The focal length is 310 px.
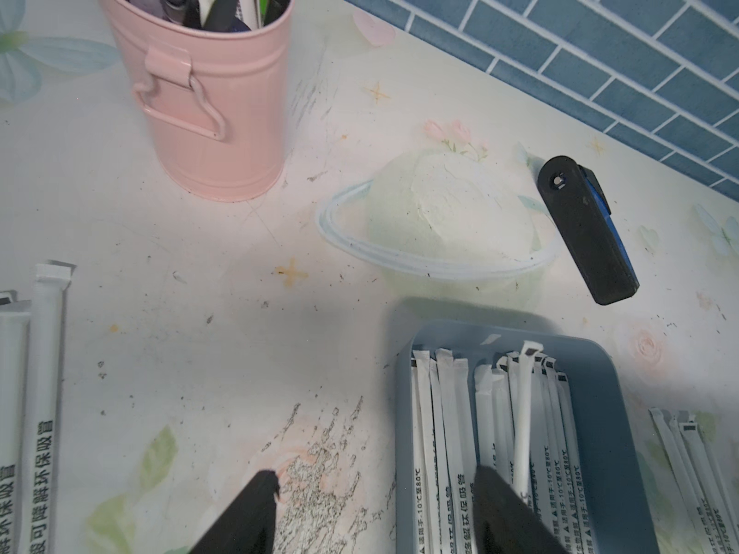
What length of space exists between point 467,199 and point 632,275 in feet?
0.588

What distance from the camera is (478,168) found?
0.350 meters

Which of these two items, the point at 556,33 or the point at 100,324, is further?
the point at 556,33

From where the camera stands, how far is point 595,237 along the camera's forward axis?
1.067ft

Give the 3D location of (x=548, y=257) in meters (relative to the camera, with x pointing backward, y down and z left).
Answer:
(-0.334, -0.018, -0.194)

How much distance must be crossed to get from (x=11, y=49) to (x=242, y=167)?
0.188m

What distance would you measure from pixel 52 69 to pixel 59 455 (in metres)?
0.252

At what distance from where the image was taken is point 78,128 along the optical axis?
230 millimetres

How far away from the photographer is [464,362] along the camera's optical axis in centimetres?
24.1

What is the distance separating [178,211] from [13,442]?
5.90 inches

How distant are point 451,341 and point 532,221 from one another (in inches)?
7.47

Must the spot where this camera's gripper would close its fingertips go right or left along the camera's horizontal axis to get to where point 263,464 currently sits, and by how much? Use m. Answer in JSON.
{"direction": "left", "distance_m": 0.067}

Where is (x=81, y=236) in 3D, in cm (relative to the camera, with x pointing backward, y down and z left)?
(-20.4, -2.4, 18.4)

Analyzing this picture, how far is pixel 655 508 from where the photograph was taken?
0.263m

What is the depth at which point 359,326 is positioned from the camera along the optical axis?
0.239 meters

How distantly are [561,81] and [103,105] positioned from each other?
0.528m

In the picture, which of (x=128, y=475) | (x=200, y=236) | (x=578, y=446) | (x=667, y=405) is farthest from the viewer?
(x=667, y=405)

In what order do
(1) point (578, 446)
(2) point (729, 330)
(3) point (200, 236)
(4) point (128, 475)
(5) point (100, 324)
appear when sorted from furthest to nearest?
(2) point (729, 330)
(1) point (578, 446)
(3) point (200, 236)
(5) point (100, 324)
(4) point (128, 475)

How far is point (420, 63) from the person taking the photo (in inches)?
15.21

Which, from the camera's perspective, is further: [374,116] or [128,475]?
[374,116]

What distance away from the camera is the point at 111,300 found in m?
0.196

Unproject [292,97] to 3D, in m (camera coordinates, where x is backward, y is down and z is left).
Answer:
(-0.301, -0.156, 0.072)

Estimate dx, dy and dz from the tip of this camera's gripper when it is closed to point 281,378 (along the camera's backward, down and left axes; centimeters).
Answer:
(-11.8, 0.9, 6.2)

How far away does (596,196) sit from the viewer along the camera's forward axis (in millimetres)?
342

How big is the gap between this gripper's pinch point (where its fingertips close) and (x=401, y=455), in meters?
0.128

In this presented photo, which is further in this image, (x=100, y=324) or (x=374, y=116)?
(x=374, y=116)

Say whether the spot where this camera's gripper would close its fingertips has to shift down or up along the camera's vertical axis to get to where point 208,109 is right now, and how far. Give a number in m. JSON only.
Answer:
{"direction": "up", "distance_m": 0.137}
